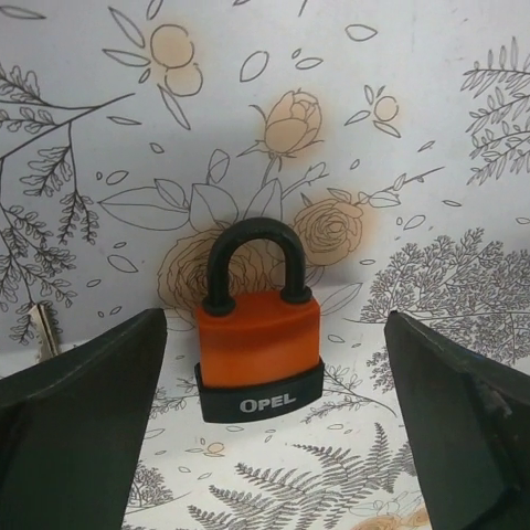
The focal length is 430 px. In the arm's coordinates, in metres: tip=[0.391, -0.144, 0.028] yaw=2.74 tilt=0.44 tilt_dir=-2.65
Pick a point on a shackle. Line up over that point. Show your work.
Shackle: at (218, 304)
Going straight down, the gripper lands at: (275, 321)
Offset right in the image ~ -0.019 m
Offset up in the image ~ 0.011 m
Image right, in the arm's axes = (cos(yaw), sin(yaw)) = (cos(2.74), sin(2.74)) = (-0.920, 0.391)
Image up, in the arm's axes = (-sin(yaw), cos(yaw)) = (-0.391, -0.920)
Move = offset right * image right + offset up * image up = -0.019 * (-0.920, 0.391) + 0.011 * (-0.391, -0.920) = (0.013, -0.018) m
New position = tip + move = (0.391, -0.144) + (0.013, -0.018) = (0.404, -0.162) m
Length of the move = sqrt(0.013**2 + (-0.018)**2) = 0.022 m
Lined up to begin with (within 0.02 m)? 0.022 >= 0.02, so no
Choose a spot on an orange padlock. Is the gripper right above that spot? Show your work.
Orange padlock: at (260, 367)
Going straight down, the gripper lands at: (275, 321)
Offset right in the image ~ -0.008 m
Offset up in the image ~ -0.010 m
Image right, in the arm's axes = (cos(yaw), sin(yaw)) = (cos(2.74), sin(2.74)) = (-0.920, 0.391)
Image up, in the arm's axes = (-sin(yaw), cos(yaw)) = (-0.391, -0.920)
Move = offset right * image right + offset up * image up = -0.008 * (-0.920, 0.391) + (-0.010) * (-0.391, -0.920) = (0.011, 0.006) m
New position = tip + move = (0.391, -0.144) + (0.011, 0.006) = (0.402, -0.138) m
Length of the move = sqrt(0.011**2 + 0.006**2) = 0.013 m
Lined up (within 0.02 m)? 0.013 < 0.02, so yes
